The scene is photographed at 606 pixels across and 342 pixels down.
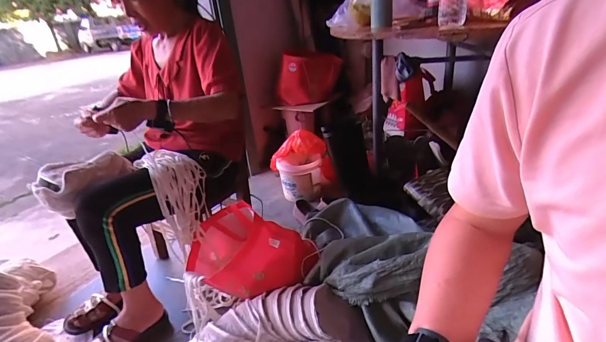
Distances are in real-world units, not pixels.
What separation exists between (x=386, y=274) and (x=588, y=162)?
26.57 inches

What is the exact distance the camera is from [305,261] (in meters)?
0.990

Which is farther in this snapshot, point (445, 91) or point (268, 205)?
point (268, 205)

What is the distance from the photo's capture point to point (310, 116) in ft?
5.938

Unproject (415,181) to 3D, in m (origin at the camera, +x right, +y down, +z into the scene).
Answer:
(0.417, 0.038, 1.261)

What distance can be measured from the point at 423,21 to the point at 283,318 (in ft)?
2.964

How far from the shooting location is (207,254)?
1.035 meters

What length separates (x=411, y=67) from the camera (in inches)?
48.92

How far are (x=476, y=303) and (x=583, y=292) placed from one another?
0.133 m

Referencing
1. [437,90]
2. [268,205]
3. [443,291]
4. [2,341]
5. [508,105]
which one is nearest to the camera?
[508,105]

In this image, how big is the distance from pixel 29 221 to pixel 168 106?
1557 mm

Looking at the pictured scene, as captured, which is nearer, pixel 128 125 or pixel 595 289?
pixel 595 289

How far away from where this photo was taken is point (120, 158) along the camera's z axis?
0.974 metres

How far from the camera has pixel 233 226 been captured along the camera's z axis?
3.393ft

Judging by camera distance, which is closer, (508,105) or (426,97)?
(508,105)

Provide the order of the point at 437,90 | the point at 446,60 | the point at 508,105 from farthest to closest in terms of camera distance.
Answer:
the point at 437,90
the point at 446,60
the point at 508,105

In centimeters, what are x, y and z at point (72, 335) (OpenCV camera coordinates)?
(-69.5, 49.4, 102.6)

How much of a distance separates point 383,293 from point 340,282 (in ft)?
0.367

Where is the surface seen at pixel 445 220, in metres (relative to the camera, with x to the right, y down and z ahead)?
(0.182, 0.063, 0.435)

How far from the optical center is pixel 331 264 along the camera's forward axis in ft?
3.098

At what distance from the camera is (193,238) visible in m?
1.022

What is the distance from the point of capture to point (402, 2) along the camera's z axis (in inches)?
41.43

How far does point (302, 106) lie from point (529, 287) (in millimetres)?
1301
